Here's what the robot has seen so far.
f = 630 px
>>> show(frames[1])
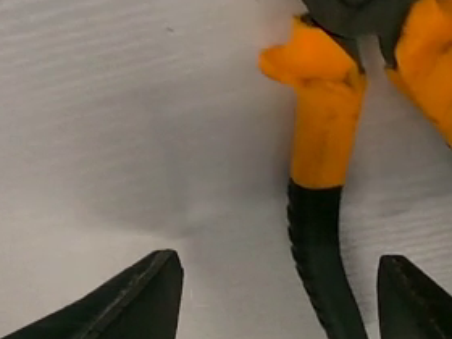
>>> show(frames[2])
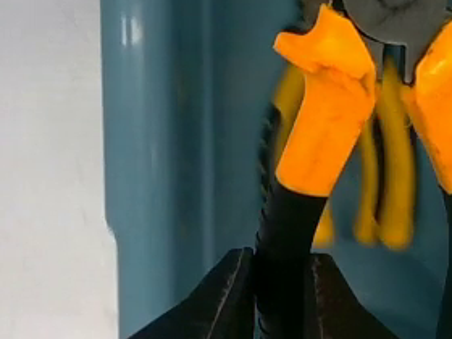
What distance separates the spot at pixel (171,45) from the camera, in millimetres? 222
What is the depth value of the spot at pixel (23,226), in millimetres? 326
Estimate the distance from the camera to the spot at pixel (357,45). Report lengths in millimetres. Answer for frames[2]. 118
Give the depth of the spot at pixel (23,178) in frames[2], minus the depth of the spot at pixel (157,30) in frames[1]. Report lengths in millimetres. 191
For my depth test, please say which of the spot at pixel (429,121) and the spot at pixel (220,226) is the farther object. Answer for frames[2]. spot at pixel (220,226)
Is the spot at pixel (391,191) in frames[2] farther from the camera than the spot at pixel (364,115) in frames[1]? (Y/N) Y
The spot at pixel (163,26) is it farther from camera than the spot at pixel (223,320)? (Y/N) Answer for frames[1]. N
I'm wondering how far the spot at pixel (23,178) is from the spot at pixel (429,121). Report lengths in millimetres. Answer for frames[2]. 245
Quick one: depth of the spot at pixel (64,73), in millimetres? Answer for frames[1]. 137
